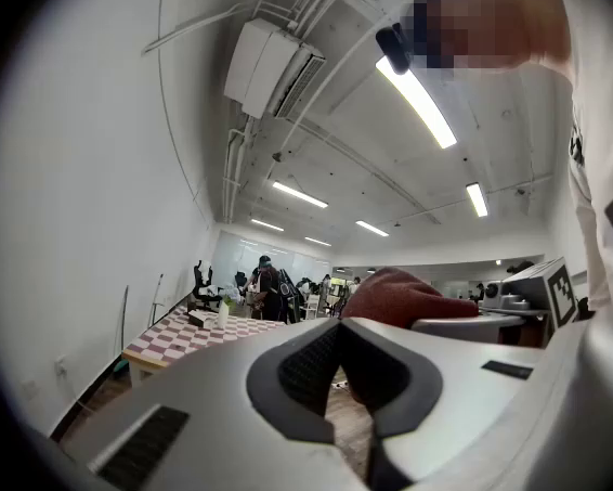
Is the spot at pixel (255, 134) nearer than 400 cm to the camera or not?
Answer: yes
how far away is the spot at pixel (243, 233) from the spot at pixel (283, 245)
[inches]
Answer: about 57.2 in
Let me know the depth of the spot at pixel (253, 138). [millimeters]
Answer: about 2335 mm
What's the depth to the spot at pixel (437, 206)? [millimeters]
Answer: about 3074 mm
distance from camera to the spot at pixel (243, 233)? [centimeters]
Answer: about 557.7 cm
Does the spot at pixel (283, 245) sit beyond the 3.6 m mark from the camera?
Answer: yes
